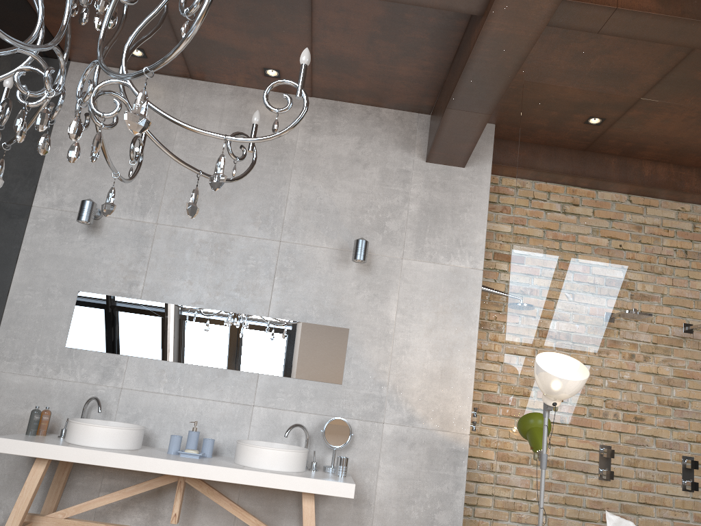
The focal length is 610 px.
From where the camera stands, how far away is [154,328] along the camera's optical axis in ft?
13.3

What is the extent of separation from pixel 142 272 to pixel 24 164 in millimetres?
1043

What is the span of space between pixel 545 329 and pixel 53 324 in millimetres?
3157

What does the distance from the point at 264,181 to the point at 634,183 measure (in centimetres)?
246

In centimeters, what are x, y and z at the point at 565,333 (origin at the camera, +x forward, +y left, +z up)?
(357, -127, -42)

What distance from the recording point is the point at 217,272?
417 cm

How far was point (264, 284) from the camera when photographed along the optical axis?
164 inches

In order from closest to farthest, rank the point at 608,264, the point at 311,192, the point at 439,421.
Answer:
1. the point at 608,264
2. the point at 439,421
3. the point at 311,192

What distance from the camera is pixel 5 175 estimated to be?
382cm

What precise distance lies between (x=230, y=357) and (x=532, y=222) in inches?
84.0

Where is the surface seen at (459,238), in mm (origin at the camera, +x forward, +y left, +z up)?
(4330, -774, 173)

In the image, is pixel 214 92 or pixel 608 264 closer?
pixel 608 264

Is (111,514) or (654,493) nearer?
(654,493)

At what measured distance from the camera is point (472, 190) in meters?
4.42

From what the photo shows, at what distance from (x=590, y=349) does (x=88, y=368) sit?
10.4ft

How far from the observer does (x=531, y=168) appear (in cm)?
380

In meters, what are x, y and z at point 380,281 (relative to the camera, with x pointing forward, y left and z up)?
(4.23, -0.21, -0.13)

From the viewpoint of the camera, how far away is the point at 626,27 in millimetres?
2970

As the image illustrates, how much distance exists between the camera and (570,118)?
3.90 meters

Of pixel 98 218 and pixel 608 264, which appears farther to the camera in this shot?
pixel 98 218

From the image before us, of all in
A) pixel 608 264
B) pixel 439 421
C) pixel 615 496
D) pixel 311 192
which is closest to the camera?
pixel 615 496

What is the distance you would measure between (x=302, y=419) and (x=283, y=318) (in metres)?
0.68

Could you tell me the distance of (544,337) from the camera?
3.56 metres
